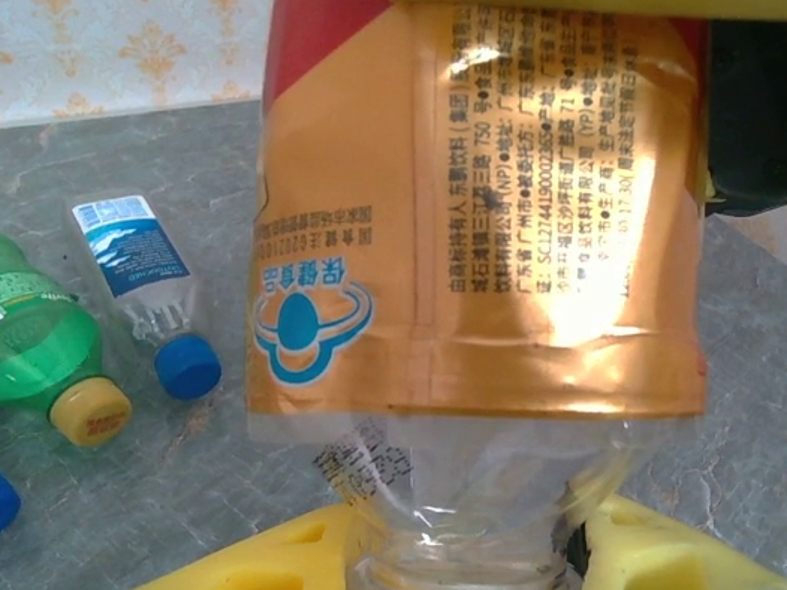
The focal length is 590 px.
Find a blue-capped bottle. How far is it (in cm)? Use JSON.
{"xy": [136, 271], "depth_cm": 32.3}
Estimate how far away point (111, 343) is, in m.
0.33
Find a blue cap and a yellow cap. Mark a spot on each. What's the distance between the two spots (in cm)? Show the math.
Blue cap: pixel (187, 361), depth ≈ 30.5 cm
Yellow cap: pixel (90, 414), depth ≈ 27.2 cm
Offset in the image plane ≈ 3.8 cm
Depth offset = 30.5 - 27.2 = 3.3 cm
Total distance = sqrt(offset in the image plane^2 + depth offset^2) = sqrt(3.8^2 + 3.3^2) = 5.0 cm
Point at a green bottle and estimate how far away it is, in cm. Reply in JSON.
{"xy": [47, 342], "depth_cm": 28.7}
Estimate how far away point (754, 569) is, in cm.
6.8
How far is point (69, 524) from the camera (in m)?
0.28
